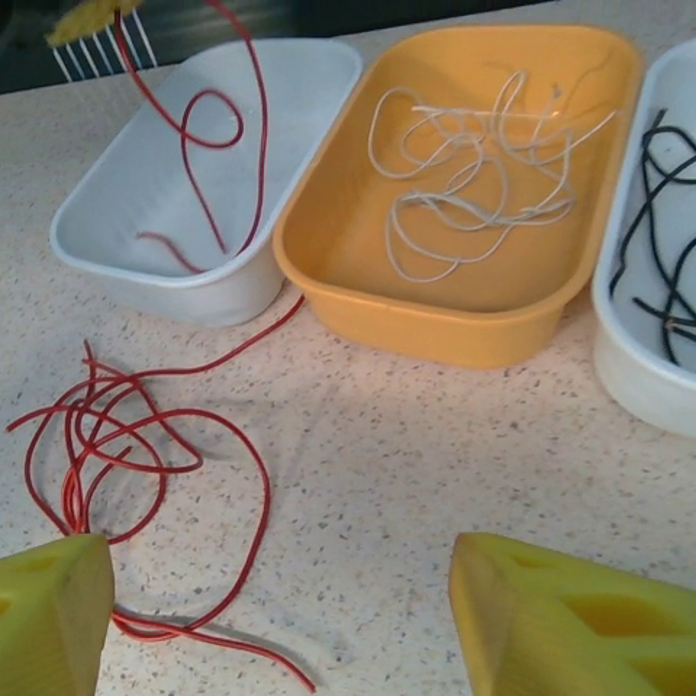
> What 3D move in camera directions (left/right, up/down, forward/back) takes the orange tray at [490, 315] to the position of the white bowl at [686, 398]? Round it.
0.07 meters to the right, 0.03 meters down and 0.03 meters back.
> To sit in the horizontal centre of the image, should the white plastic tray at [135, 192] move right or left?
Right.
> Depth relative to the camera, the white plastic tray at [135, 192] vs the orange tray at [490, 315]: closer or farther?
Farther.
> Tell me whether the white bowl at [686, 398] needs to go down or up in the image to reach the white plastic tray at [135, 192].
Up.
